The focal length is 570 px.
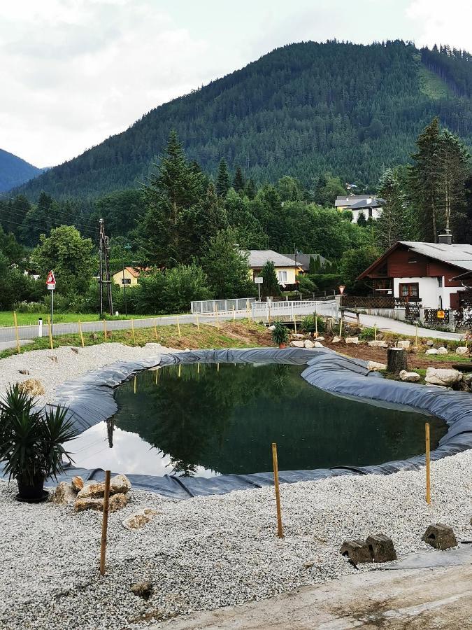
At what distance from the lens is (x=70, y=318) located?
135 ft

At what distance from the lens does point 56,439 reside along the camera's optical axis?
1024 centimetres

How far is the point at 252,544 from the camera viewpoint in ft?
26.2

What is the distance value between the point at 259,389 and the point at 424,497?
15540mm

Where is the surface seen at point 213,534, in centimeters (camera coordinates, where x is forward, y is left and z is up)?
(827, 33, -321)

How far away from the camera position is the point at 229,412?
68.9 feet

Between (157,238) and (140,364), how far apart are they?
3101 centimetres

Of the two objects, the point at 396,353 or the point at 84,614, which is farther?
the point at 396,353

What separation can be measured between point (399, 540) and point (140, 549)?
12.4 ft

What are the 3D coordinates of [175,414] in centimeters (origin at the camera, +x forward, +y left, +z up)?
(2075, 221, -363)

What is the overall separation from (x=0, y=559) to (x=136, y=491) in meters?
3.74

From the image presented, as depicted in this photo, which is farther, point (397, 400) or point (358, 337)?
point (358, 337)

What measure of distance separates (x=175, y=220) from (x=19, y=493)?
165ft

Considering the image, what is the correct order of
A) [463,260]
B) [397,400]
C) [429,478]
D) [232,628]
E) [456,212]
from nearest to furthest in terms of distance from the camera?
[232,628] → [429,478] → [397,400] → [463,260] → [456,212]

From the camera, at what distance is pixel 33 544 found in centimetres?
804

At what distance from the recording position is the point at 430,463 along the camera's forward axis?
13.2 meters

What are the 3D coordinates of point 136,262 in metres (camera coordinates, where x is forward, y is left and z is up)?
(59.09, 10.45, 5.44)

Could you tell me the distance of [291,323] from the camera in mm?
42938

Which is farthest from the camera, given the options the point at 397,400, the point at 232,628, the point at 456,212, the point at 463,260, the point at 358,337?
the point at 456,212

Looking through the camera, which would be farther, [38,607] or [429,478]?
[429,478]

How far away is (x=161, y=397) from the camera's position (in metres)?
23.4

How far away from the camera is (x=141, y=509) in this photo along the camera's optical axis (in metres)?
9.25

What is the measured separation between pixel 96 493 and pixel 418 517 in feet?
17.8
